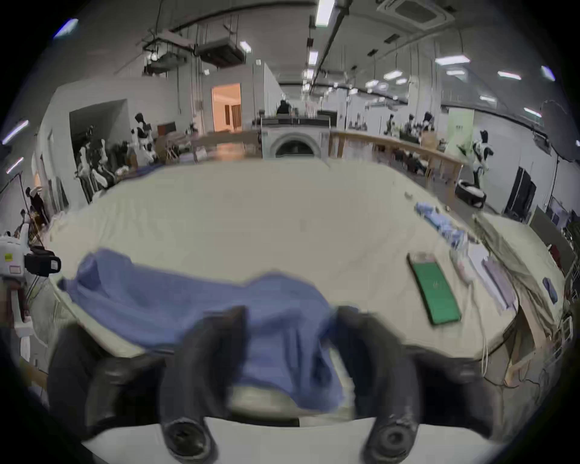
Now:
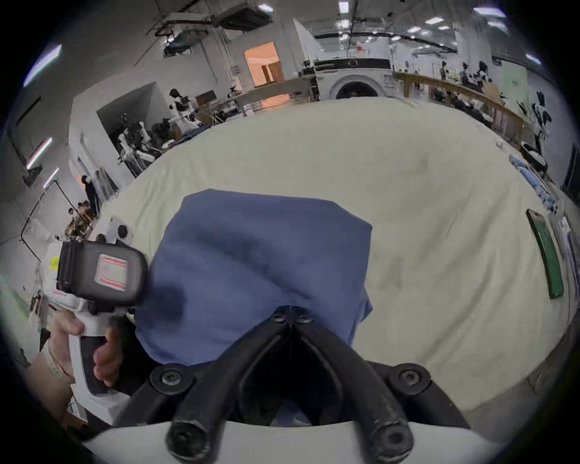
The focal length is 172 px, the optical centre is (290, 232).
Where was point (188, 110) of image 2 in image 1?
[147, 139]
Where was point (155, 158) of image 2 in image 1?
[107, 184]
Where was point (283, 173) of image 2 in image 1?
[198, 233]
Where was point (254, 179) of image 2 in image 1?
[178, 235]
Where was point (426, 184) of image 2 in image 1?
[293, 244]
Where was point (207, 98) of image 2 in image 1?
[167, 129]
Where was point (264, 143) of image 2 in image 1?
[194, 202]
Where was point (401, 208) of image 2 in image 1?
[264, 264]
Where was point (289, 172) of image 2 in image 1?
[202, 233]
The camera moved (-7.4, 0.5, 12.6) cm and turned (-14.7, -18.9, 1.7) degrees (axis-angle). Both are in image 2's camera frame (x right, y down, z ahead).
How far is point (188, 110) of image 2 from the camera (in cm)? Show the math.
In image 1: (147, 139)
Lens distortion: too large to triangulate
Depth by eye ≈ 267.6 cm
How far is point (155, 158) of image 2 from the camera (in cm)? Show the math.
In image 1: (107, 184)
Lens distortion: too large to triangulate
Depth by eye ≈ 213.0 cm
